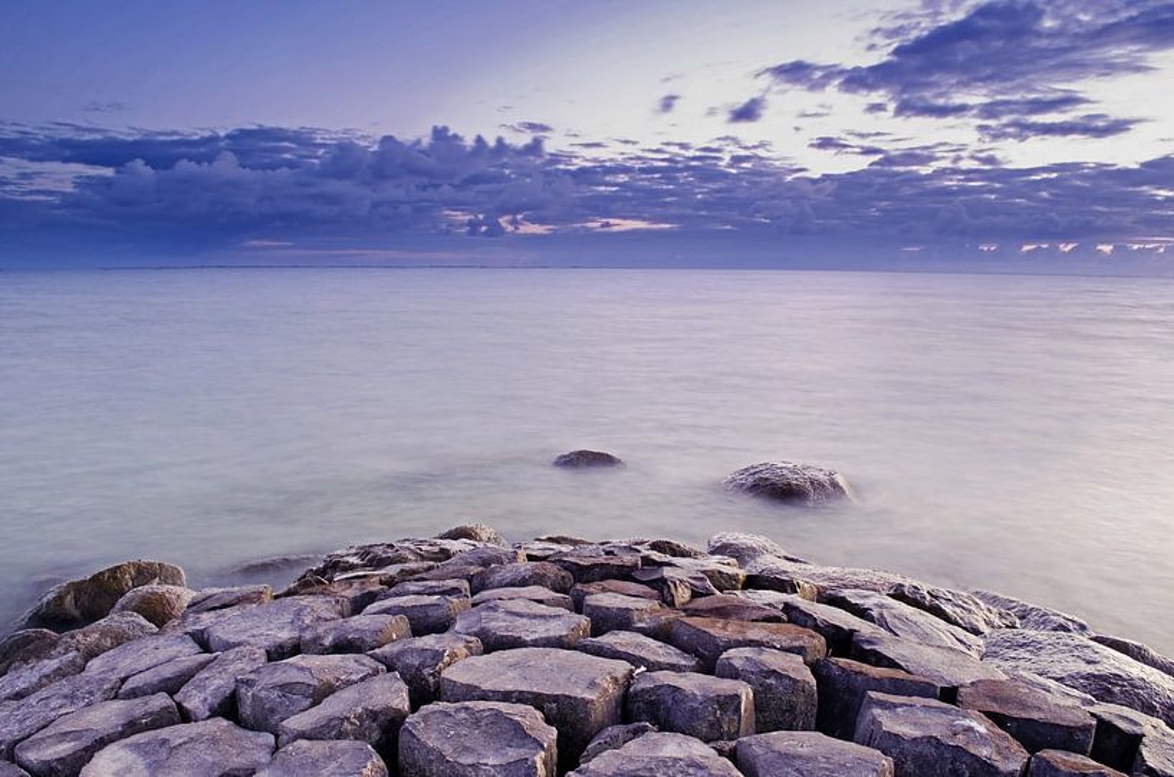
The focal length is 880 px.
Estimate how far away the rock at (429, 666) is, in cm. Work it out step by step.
Edge pixels: (411, 702), (479, 640)
Actual size ~ 31.1 cm
Size in the image = sqrt((479 - 411)**2 + (702 - 640)**2) = 92 px
Depth = focal length * actual size / size in the image = 880 * 31.1 / 92 = 297.5 cm
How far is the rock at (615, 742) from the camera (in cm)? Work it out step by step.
Edge pixels: (577, 763), (656, 727)
Actual size ~ 24.7 cm
Size in the image = sqrt((656 - 577)**2 + (763 - 727)**2) = 87 px
Depth = focal length * actual size / size in the image = 880 * 24.7 / 87 = 249.8 cm
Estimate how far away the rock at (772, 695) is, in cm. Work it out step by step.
Edge pixels: (715, 675), (813, 675)
Actual size ~ 30.7 cm
Size in the image = 813 - 715 = 98 px
Depth = focal length * actual size / size in the image = 880 * 30.7 / 98 = 275.7 cm
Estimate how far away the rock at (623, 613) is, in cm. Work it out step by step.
Edge pixels: (583, 614), (660, 605)
Actual size ~ 29.9 cm
Size in the image = sqrt((660 - 583)**2 + (614 - 605)**2) = 78 px
Depth = focal length * actual size / size in the image = 880 * 29.9 / 78 = 337.3 cm
